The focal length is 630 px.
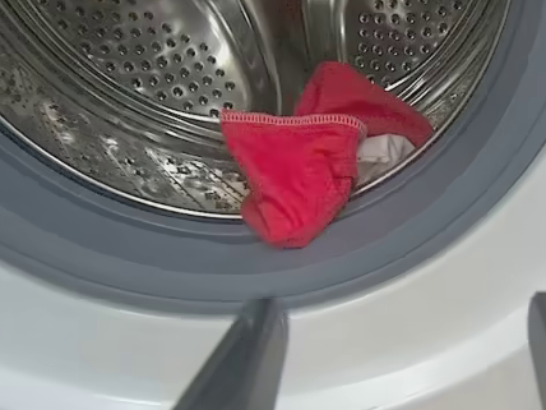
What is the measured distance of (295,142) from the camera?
37.6 centimetres

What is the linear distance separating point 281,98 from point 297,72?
0.032 meters

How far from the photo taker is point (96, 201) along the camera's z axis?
37.0cm

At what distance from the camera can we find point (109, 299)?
34.1cm

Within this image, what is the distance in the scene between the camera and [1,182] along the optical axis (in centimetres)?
32.6

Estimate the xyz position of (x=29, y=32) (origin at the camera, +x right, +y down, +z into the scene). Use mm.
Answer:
(-211, -153, 605)

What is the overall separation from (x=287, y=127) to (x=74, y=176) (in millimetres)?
121

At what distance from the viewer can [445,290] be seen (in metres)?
0.336

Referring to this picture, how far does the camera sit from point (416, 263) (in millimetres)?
327

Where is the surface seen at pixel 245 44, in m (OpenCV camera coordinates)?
(-0.024, -0.153, 0.617)

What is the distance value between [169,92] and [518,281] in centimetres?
41.6

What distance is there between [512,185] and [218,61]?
392 mm

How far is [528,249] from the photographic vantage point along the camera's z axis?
31.9 cm

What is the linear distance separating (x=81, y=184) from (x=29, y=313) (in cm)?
7.4

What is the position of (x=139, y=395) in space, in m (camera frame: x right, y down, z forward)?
(-0.074, 0.109, 0.376)

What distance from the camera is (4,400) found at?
1.174 feet

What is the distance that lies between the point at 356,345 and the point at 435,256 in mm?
74

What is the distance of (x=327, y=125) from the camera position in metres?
0.374
